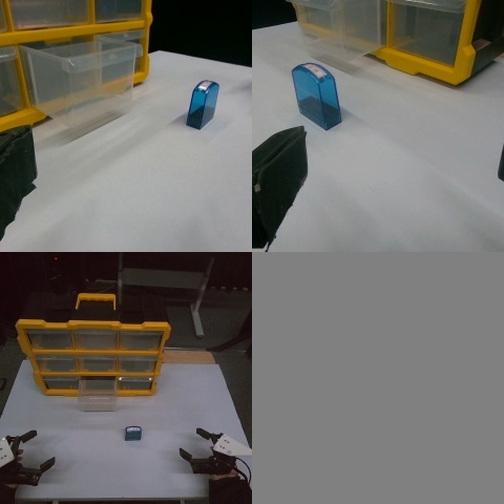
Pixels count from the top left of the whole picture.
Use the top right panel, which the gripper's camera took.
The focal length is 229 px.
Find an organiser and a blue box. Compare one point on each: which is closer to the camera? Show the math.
Organiser: pixel (430, 31), depth ≈ 29.7 cm
Blue box: pixel (316, 96), depth ≈ 21.6 cm
Compare the depths: 21.6 < 29.7
Answer: blue box
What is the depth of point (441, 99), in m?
0.287
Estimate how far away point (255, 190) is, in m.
0.062
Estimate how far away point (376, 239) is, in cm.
14.7
